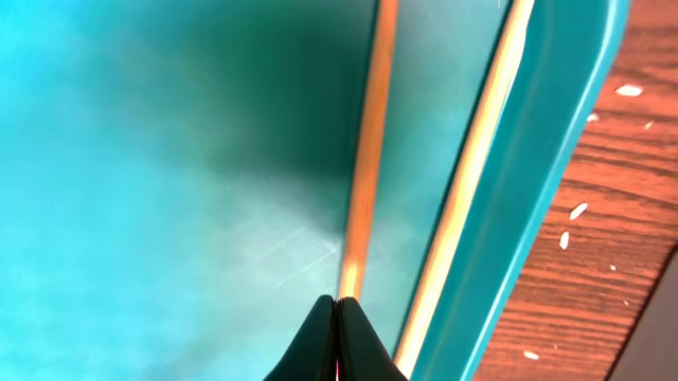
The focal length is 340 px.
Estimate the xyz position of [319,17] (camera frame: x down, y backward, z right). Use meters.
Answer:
(-0.046, -0.092, -0.005)

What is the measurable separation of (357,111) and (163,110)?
0.057 m

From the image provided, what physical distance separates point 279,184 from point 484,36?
74 mm

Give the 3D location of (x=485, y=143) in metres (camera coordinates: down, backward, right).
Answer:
(-0.014, -0.106, 0.046)

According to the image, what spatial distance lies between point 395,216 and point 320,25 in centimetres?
6.3

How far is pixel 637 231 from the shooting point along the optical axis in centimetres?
12.0

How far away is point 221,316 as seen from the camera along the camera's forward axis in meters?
0.131

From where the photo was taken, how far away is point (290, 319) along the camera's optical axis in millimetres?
133

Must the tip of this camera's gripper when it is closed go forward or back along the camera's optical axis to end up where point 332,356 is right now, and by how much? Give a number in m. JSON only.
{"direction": "back", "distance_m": 0.024}

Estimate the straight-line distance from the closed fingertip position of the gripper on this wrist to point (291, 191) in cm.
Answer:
4.1

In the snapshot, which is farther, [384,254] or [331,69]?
[384,254]

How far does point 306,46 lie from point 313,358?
0.255ft

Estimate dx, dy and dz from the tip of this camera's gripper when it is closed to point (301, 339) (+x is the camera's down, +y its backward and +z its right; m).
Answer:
(-0.005, 0.026, -0.007)

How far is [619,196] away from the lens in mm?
114

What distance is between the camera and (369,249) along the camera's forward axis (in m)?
0.121

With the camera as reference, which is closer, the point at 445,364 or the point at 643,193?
the point at 643,193

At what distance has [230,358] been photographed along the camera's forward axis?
5.51 inches

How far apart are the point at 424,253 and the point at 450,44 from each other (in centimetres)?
6.9

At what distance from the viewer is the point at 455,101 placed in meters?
0.102

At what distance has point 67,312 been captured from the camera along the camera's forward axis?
0.130 meters

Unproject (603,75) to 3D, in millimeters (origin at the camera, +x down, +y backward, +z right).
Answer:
(-31, -92, 73)

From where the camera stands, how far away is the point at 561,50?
93mm

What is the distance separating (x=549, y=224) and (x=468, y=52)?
0.066 meters

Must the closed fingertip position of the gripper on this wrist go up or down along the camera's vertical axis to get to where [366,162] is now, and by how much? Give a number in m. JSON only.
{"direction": "up", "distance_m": 0.043}

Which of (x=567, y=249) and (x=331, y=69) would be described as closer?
(x=331, y=69)
